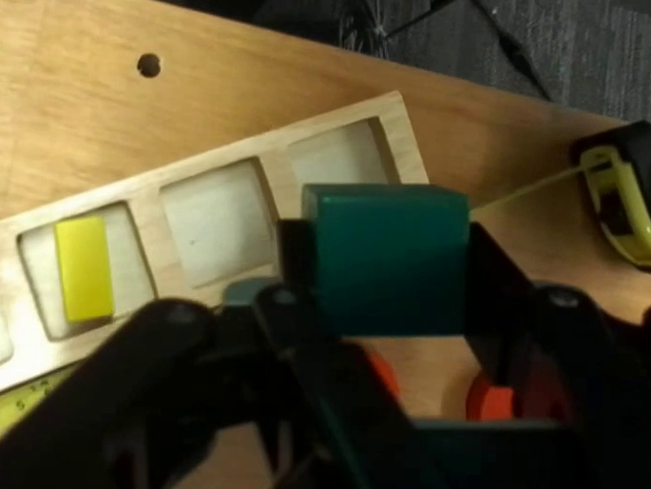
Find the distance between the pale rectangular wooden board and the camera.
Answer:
about 24.5 cm
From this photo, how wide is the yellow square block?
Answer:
about 1.6 cm
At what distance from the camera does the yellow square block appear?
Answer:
about 22.2 cm
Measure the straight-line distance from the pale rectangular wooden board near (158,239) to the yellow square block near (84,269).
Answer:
about 3.2 cm
